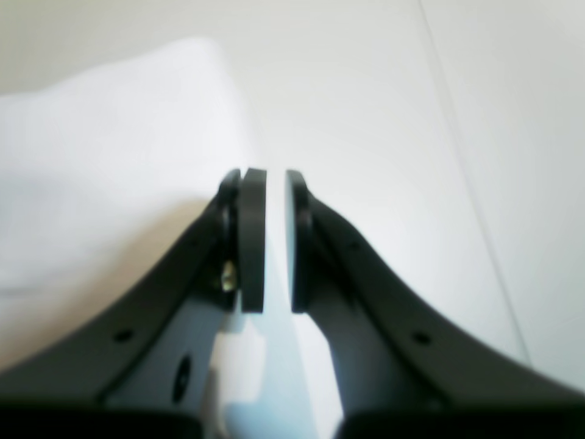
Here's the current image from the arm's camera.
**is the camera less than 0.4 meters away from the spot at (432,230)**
yes

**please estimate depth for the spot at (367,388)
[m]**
The camera is 0.067 meters from the spot at (367,388).

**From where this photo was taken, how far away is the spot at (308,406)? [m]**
About 0.186 meters.

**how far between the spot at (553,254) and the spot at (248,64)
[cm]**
~27.0 centimeters

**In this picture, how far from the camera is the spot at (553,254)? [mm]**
Somewhere near 266 millimeters.

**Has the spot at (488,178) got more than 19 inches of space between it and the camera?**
no

